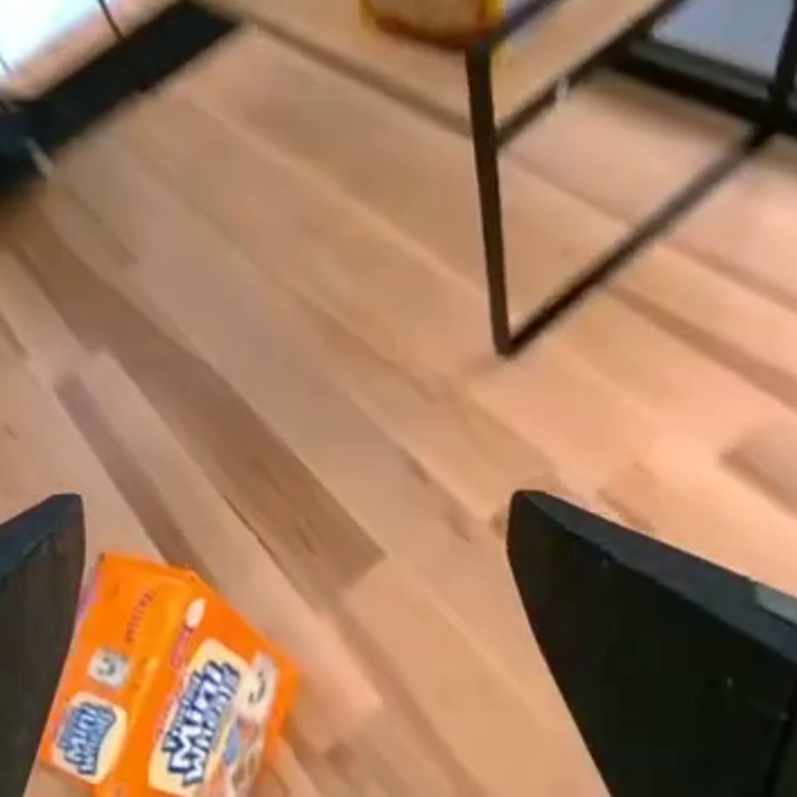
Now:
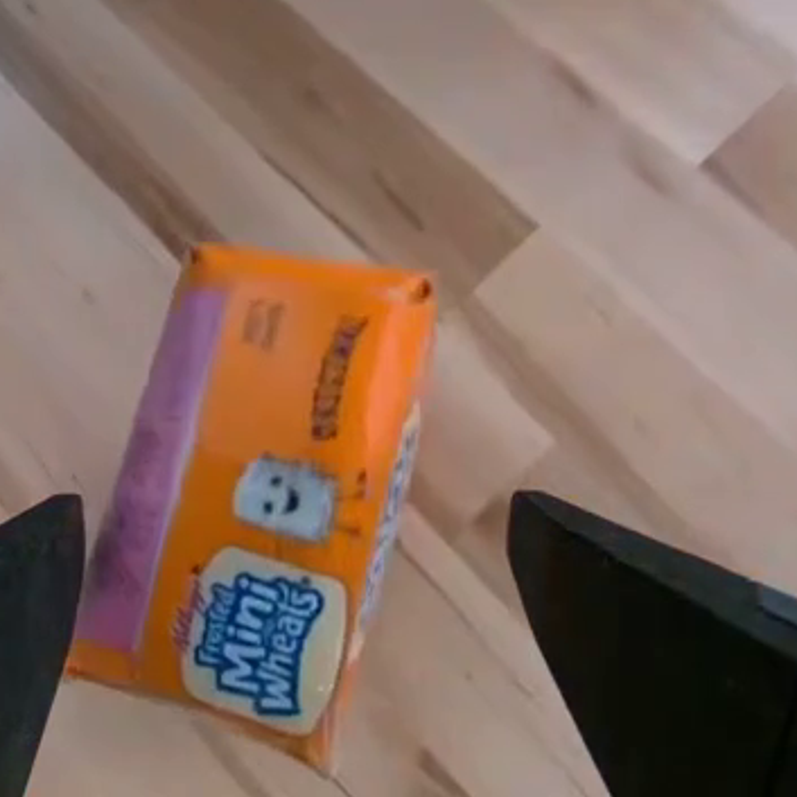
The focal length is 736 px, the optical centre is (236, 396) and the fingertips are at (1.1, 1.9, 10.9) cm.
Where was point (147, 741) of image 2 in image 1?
out of view
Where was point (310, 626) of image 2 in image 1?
[108, 730]
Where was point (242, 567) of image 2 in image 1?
[85, 699]
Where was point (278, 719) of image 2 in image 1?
[87, 776]
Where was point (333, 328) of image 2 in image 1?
[141, 593]
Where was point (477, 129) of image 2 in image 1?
[356, 492]
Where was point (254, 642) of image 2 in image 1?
[83, 736]
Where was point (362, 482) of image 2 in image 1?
[144, 662]
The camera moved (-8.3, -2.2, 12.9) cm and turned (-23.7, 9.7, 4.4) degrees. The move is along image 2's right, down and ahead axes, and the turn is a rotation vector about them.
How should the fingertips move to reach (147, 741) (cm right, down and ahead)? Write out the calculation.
Same point in image 1: out of view, so can't triangulate
Estimated depth ~ 22.5 cm
Right of the camera = (x - centre x) * depth / focal length = (147 - 236) * 22.5 / 736 = -2.7 cm
Down from the camera = (y - centre y) * depth / focal length = (741 - 396) * 22.5 / 736 = 10.5 cm
Offset = (right, down, depth) - fingertips = (-2.7, 10.5, 22.5) - (1.1, 1.9, 10.9) = (-3.8, 8.6, 11.6) cm
Between the fingers? no
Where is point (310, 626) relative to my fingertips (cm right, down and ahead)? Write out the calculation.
Same point in image 1: (108, 730)
Lens distortion: small
With the camera's turn undone = (108, 730) rotated by (23.7, -9.7, -4.4) degrees = (5, 424)
Shift in x = 5 - 310 = -305 px
Pixels from centre = 5 - 236 = -231 px
Depth = (focal length * move right - pixels from centre * move ahead) / shift = (736 * (-8.3) - (-231) * 12.9) / (-305) = (-6108.8 - (-2979.9)) / (-305) = -3128.9 / (-305) = 10.3 cm
Right of the camera = (x - centre x) * depth / focal length = (310 - 236) * 10.3 / 736 = 1.0 cm
Down from the camera = (y - centre y) * depth / focal length = (626 - 396) * 10.3 / 736 = 3.2 cm
Offset = (right, down, depth) - fingertips = (1.0, 3.2, 10.3) - (1.1, 1.9, 10.9) = (-0.1, 1.3, -0.6) cm
Between the fingers? maybe
